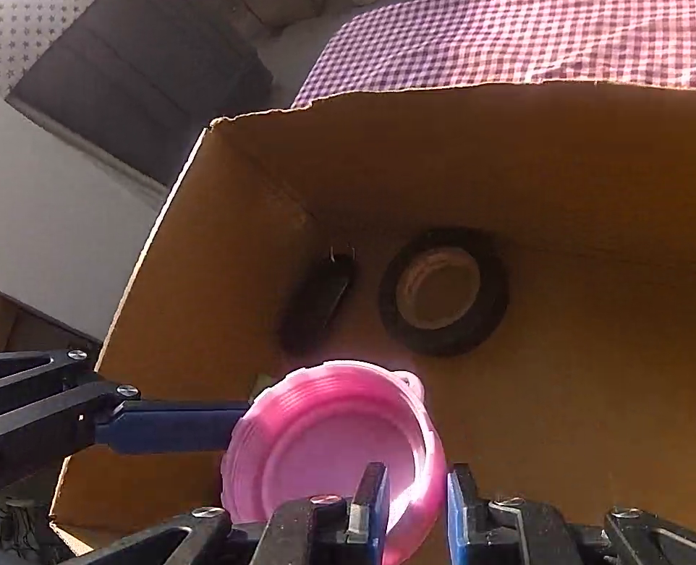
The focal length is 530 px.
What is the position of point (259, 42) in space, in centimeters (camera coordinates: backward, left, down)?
(-148.3, 27.6, -71.1)

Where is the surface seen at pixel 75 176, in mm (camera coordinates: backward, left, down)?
(-873, 489, -198)

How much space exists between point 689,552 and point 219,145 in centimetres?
25.0

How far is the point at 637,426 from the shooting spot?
0.189m

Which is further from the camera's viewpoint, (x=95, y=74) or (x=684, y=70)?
(x=95, y=74)

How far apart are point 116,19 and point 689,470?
1.133 metres

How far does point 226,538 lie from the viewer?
0.082 meters

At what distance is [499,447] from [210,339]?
0.494 feet

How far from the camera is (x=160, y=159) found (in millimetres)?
1086

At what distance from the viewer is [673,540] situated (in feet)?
0.226

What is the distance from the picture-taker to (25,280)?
813 millimetres

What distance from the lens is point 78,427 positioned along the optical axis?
7.25 inches

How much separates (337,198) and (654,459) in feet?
0.644

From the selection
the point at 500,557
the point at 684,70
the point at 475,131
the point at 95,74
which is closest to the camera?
the point at 500,557

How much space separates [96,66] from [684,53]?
99.6 cm

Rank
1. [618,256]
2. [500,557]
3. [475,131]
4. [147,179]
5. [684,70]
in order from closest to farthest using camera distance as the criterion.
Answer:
[500,557] → [475,131] → [618,256] → [684,70] → [147,179]

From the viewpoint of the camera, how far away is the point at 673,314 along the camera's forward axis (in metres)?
0.199

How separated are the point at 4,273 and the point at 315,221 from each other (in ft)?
2.397

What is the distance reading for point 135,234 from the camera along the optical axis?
0.986 m

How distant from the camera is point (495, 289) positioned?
0.787ft

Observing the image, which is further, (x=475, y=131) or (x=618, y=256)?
(x=618, y=256)

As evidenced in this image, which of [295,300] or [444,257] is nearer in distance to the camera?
[444,257]

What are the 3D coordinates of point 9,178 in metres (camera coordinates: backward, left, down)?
(-0.769, 0.568, -0.188)
